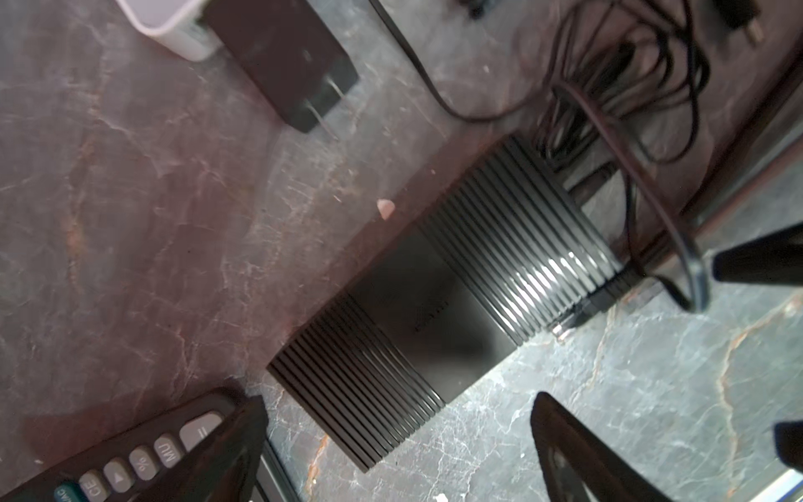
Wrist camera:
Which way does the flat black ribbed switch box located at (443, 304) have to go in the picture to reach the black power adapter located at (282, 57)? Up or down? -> Up
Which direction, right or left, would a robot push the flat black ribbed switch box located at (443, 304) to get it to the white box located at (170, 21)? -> Left
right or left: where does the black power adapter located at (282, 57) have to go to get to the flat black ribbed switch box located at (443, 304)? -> Right
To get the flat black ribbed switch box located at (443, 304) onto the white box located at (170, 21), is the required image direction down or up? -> Up
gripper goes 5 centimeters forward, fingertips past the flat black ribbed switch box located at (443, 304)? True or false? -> True
